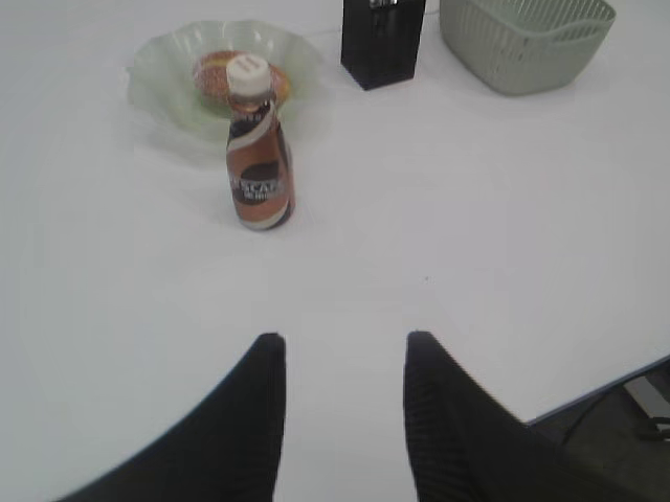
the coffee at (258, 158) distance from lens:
42.3cm
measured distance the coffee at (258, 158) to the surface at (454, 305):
20.8cm
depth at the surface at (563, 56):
60.1cm
